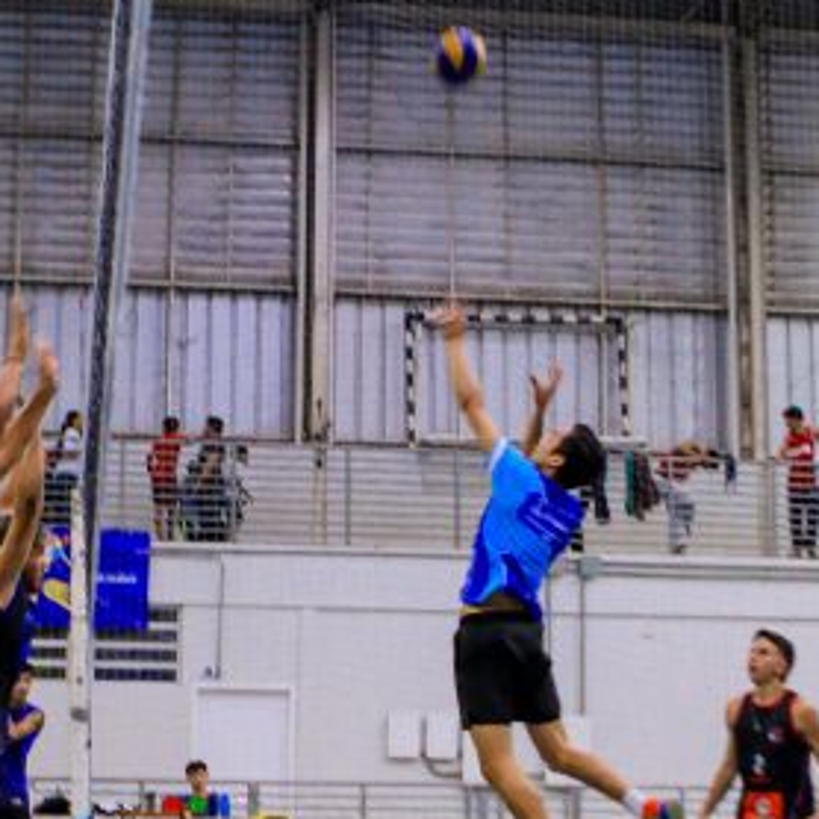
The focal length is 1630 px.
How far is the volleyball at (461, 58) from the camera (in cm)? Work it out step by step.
Endpoints: (459, 25), (459, 86)
Actual size ~ 34.0 cm
Apparent size = 86 - 25 = 61 px
Depth = focal length * actual size / apparent size = 1630 * 34.0 / 61 = 908.5 cm
